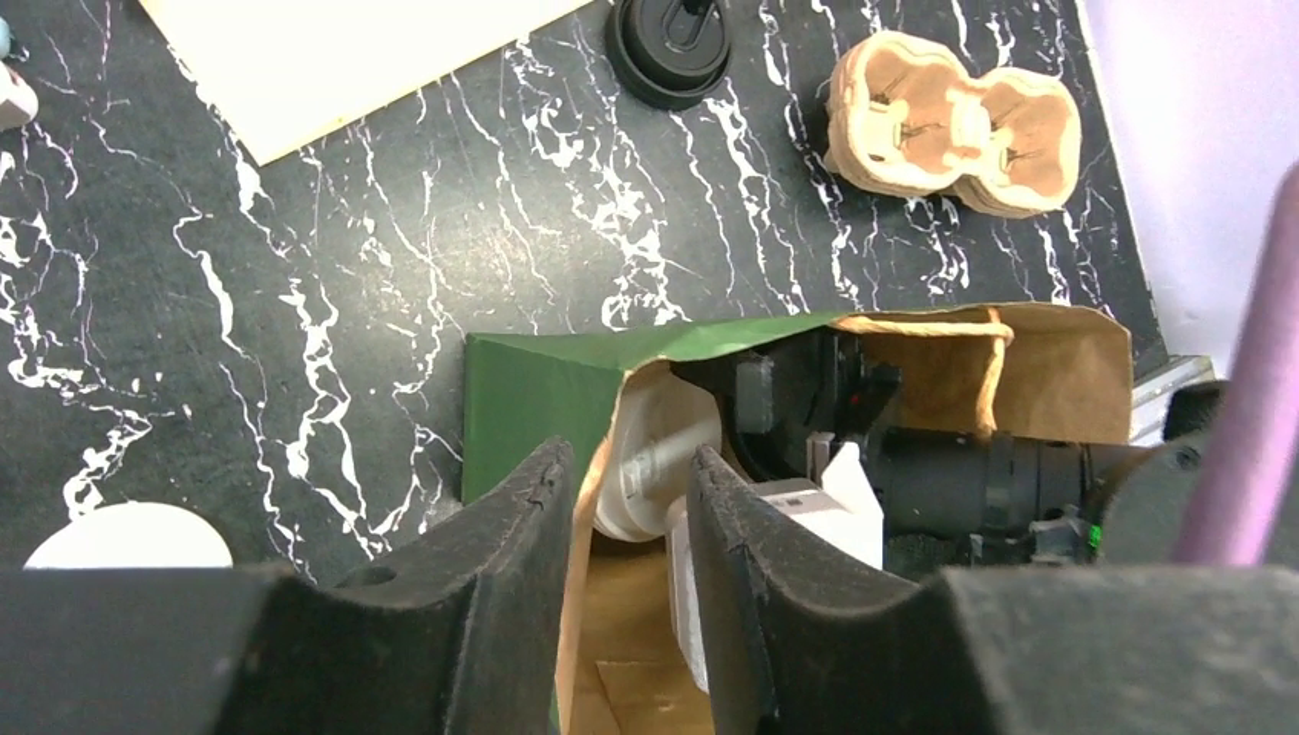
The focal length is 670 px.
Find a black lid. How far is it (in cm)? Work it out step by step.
Position in the image: (665, 34)
Endpoints: (608, 55), (728, 55)
Apparent span = 728 − 608 = 120 px
Physical span ≈ 8.2 cm
Depth = focal length × physical span ÷ apparent span = 670 × 8.2 ÷ 120 = 45.8 cm
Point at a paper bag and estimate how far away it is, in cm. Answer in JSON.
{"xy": [1053, 356], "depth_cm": 25.8}
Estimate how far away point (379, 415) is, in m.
0.405
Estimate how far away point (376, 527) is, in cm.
40.5
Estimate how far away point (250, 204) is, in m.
0.381
